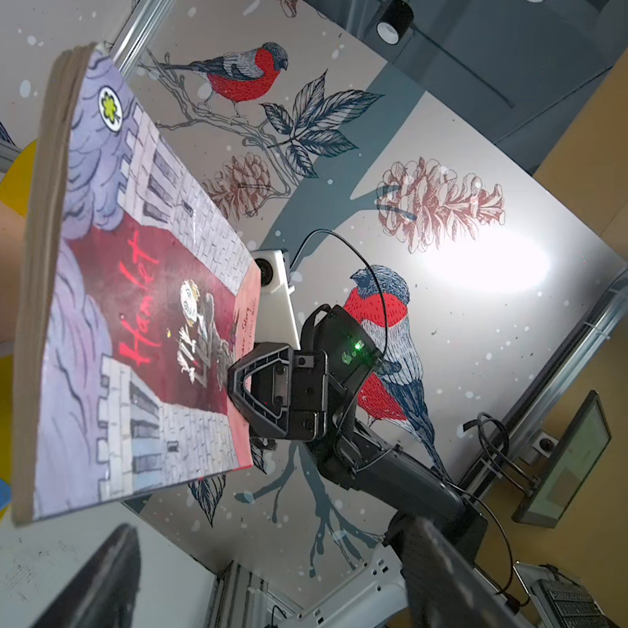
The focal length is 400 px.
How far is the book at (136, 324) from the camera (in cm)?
14.0
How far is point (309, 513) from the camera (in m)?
0.833
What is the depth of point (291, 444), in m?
0.811
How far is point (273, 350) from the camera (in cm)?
29.4
